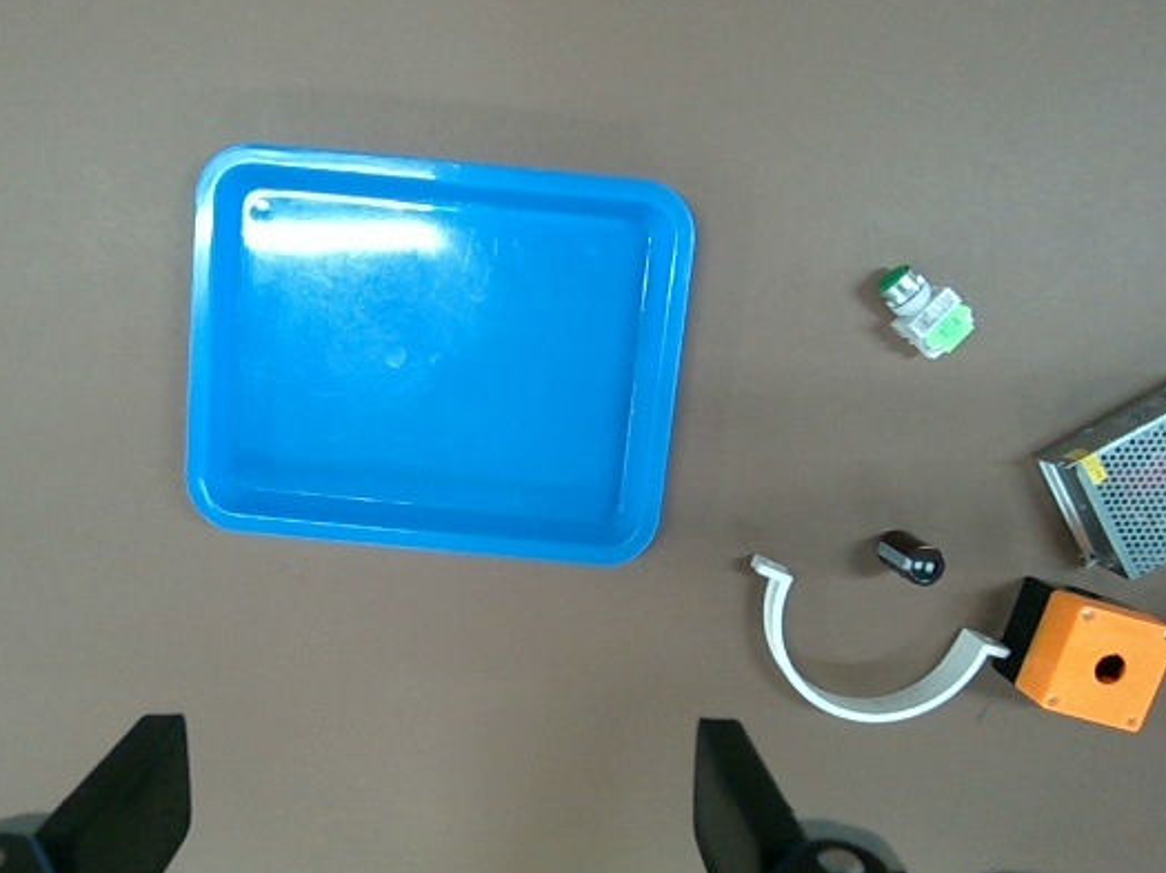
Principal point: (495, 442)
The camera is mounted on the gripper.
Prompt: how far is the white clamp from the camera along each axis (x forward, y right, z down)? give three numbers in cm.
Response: (62.9, 35.2, 14.9)

